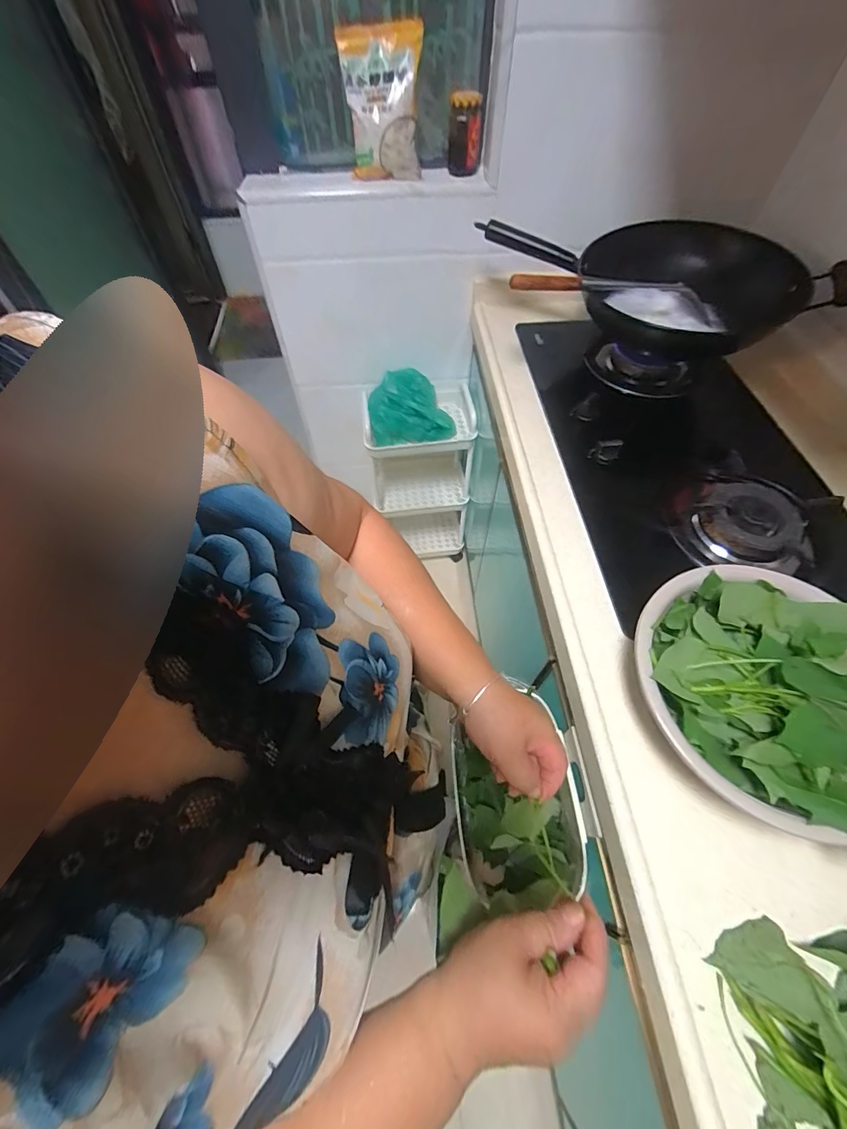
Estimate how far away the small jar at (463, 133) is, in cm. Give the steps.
Edge pixels: (467, 90), (463, 177)
Actual size ~ 17.5 cm
Size in the image = sqrt((467 - 463)**2 + (177 - 90)**2) = 87 px
Focal length ~ 420 px
Distance from the camera = focal length * actual size / size in the image = 420 * 17.5 / 87 = 84.5 cm
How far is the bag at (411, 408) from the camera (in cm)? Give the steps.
Edge pixels: (368, 421), (454, 421)
Actual size ~ 22.8 cm
Size in the image = 454 - 368 = 86 px
Distance from the camera = focal length * actual size / size in the image = 420 * 22.8 / 86 = 111.3 cm
